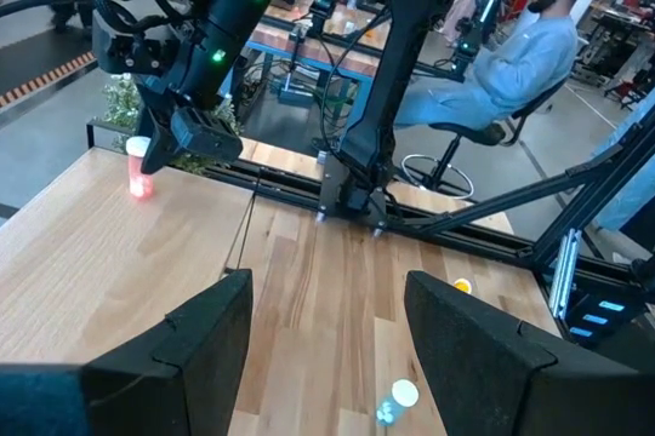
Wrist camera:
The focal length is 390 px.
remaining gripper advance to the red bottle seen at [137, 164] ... 289 millimeters
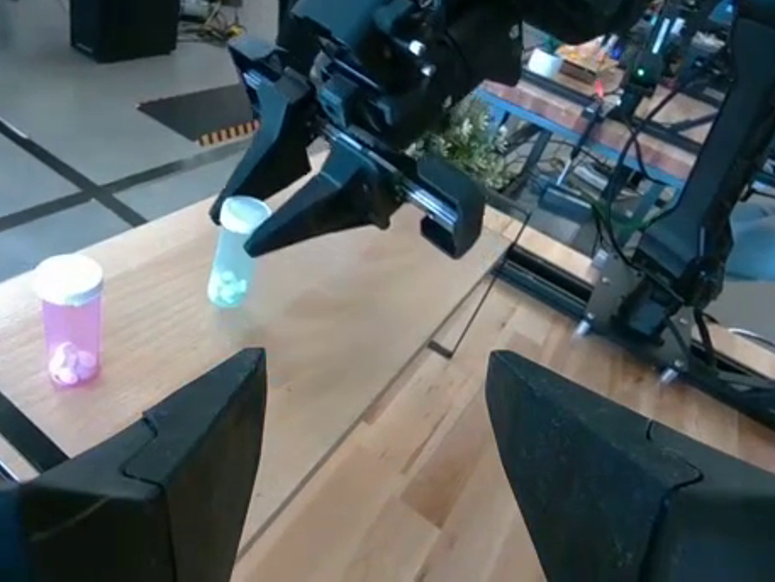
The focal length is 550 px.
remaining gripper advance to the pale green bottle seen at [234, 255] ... 191 millimeters
